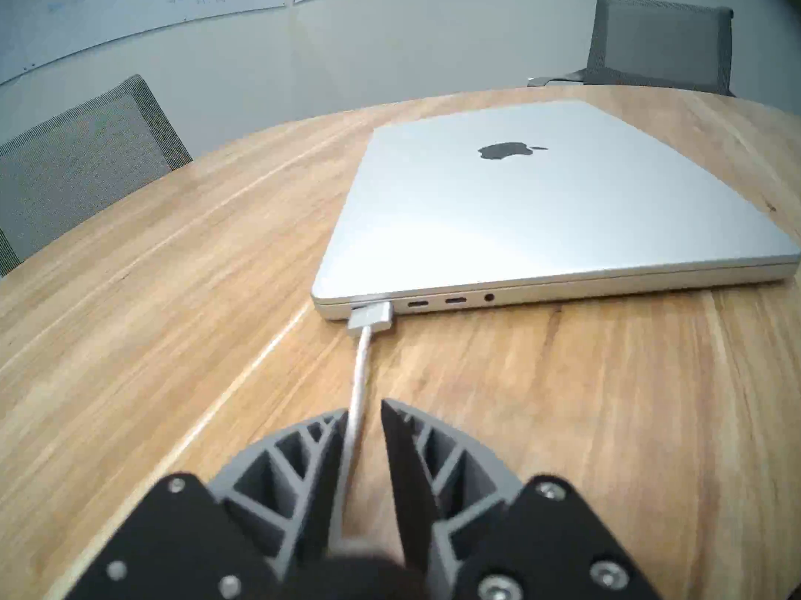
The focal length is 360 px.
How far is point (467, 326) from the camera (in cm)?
14.2
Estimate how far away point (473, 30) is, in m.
1.768
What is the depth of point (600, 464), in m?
0.090
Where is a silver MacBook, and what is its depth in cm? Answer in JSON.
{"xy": [530, 202], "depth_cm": 17.6}
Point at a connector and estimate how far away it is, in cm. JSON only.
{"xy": [375, 316], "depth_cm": 14.0}
